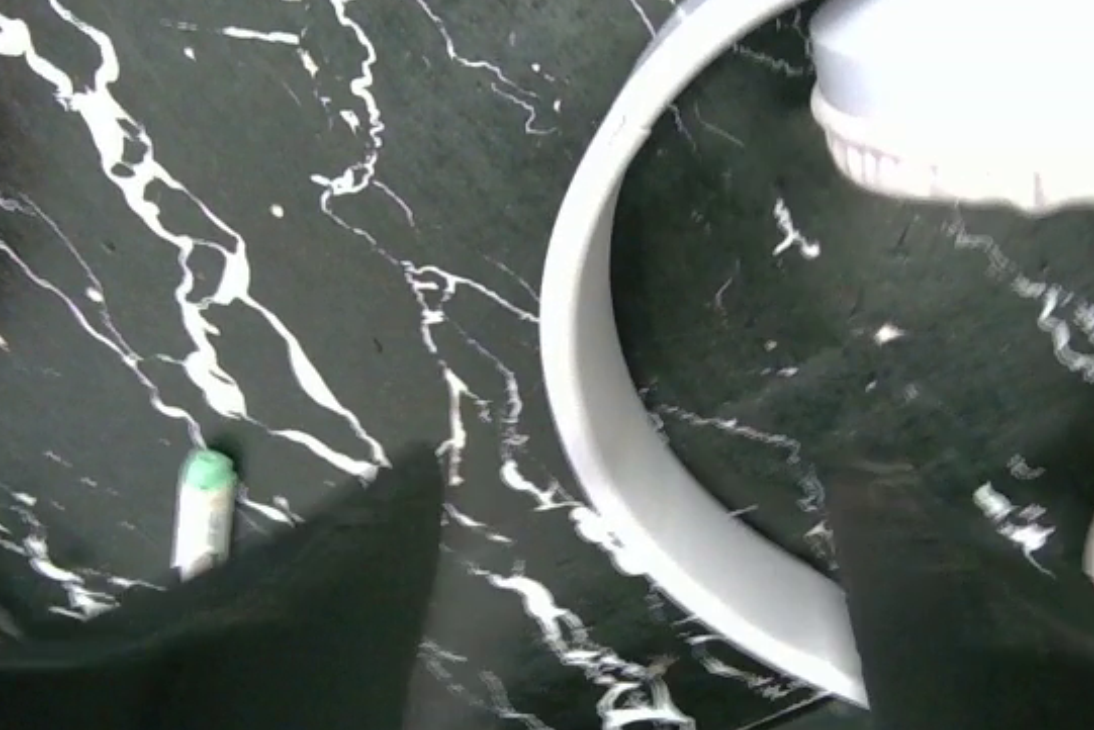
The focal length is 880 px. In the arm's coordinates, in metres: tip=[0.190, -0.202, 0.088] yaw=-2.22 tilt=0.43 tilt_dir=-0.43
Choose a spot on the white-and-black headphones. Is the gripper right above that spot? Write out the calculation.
White-and-black headphones: pixel (1058, 51)
Spot straight below the gripper: (667, 301)
Offset right in the picture ≈ 0.059 m
Offset up in the picture ≈ 0.068 m
Picture right, in the arm's axes = (cos(yaw), sin(yaw)) = (cos(-2.22), sin(-2.22)) = (-0.605, -0.797)
Picture up, in the arm's axes = (-sin(yaw), cos(yaw)) = (0.797, -0.605)
Move = offset right × picture right + offset up × picture up = 0.059 × (-0.605, -0.797) + 0.068 × (0.797, -0.605) = (0.019, -0.088) m
Goal = tip + move = (0.190, -0.202) + (0.019, -0.088) = (0.209, -0.290) m
Distance to move = √(0.019² + (-0.088)²) = 0.090 m
Lined up (within 0.02 m)? 0.090 ≥ 0.02, so no
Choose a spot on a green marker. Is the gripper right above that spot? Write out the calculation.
Green marker: pixel (207, 490)
Spot straight below the gripper: (667, 301)
Offset right in the picture ≈ -0.130 m
Offset up in the picture ≈ -0.061 m
Picture right, in the arm's axes = (cos(yaw), sin(yaw)) = (cos(-2.22), sin(-2.22)) = (-0.605, -0.797)
Picture up, in the arm's axes = (-sin(yaw), cos(yaw)) = (0.797, -0.605)
Move = offset right × picture right + offset up × picture up = -0.130 × (-0.605, -0.797) + (-0.061) × (0.797, -0.605) = (0.030, 0.141) m
Goal = tip + move = (0.190, -0.202) + (0.030, 0.141) = (0.220, -0.061) m
Distance to move = √(0.030² + 0.141²) = 0.144 m
Lined up (within 0.02 m)? 0.144 ≥ 0.02, so no
